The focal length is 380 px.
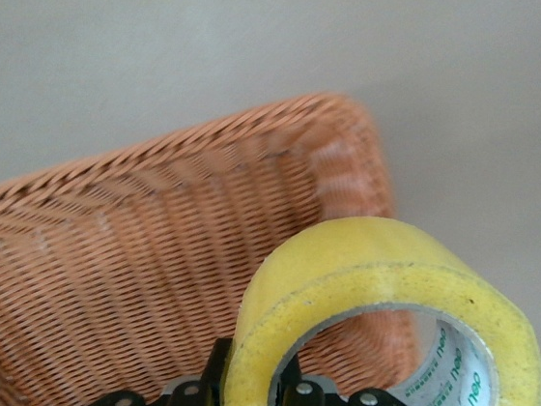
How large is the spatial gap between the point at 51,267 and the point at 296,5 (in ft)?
0.83

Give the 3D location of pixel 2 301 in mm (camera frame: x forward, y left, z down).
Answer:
(275, 198, 72)

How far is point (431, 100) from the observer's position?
0.28m

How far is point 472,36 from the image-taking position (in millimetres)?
272

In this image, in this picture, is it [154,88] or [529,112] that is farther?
[529,112]

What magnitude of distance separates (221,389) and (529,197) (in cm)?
30.9

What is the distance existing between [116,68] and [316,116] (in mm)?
136

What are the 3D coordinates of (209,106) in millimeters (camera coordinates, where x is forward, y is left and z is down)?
(262, 42, -66)

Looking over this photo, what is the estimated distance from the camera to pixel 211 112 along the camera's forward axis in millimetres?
263

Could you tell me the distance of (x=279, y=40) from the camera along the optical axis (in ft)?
0.84

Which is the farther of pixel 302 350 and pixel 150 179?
pixel 302 350

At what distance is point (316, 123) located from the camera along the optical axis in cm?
22.2

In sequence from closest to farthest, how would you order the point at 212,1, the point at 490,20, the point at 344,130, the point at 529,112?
1. the point at 344,130
2. the point at 212,1
3. the point at 490,20
4. the point at 529,112

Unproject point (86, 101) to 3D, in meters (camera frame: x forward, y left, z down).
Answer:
(0.250, 0.121, -0.066)

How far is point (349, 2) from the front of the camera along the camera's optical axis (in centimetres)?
25.6

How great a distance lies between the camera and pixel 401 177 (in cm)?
29.3

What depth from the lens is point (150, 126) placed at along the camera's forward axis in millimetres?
260

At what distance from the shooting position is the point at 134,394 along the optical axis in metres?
0.11

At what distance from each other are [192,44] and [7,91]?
0.12 metres

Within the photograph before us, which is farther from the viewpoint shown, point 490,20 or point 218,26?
point 490,20

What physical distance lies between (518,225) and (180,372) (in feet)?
1.04

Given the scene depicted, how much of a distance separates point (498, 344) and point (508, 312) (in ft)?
0.04

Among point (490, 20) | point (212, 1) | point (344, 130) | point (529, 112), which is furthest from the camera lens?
point (529, 112)
